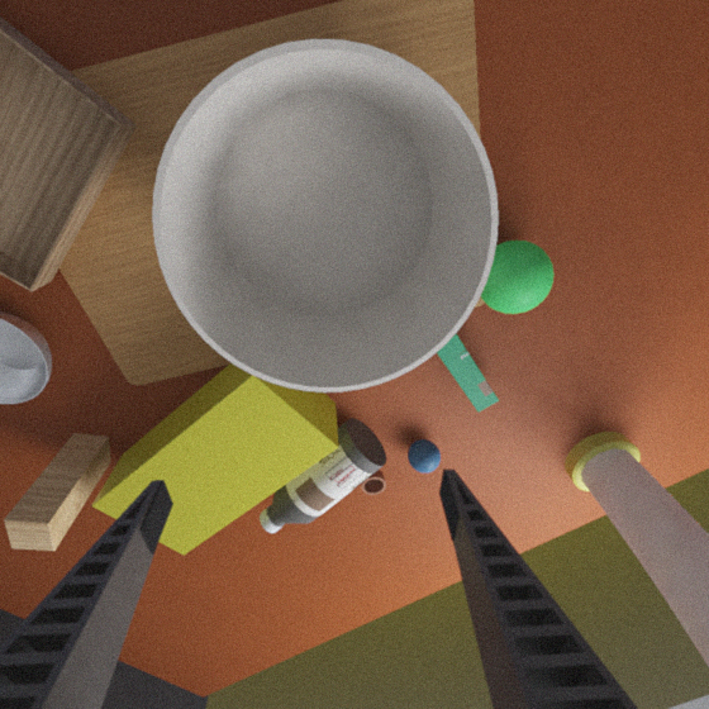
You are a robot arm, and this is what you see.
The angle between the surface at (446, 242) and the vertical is 4°.
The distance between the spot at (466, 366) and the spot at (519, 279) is 10.3 cm.
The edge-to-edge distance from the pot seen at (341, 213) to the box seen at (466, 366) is 5.0 cm.
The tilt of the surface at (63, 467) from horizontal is 90°.
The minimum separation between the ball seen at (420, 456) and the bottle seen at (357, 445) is 3.3 cm.
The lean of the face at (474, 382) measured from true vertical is 90°.
